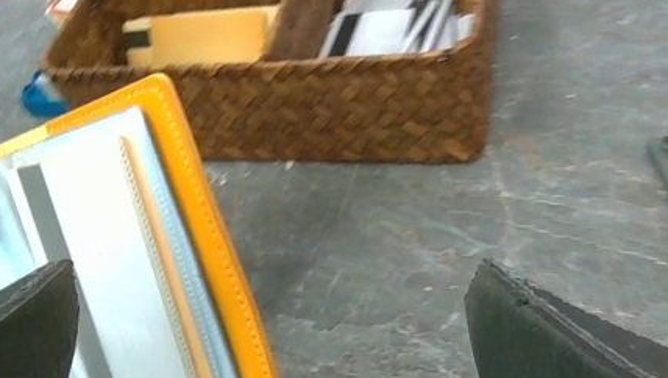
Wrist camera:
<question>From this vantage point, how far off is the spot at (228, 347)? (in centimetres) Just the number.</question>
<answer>20.9</answer>
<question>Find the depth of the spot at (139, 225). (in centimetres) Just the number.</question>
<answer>20.3</answer>
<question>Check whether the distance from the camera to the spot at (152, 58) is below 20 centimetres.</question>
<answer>Nope.</answer>
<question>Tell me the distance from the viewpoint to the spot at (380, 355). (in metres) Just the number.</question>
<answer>0.320</answer>
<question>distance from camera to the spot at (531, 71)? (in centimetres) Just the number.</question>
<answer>41.7</answer>
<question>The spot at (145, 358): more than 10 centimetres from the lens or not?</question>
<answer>Yep.</answer>
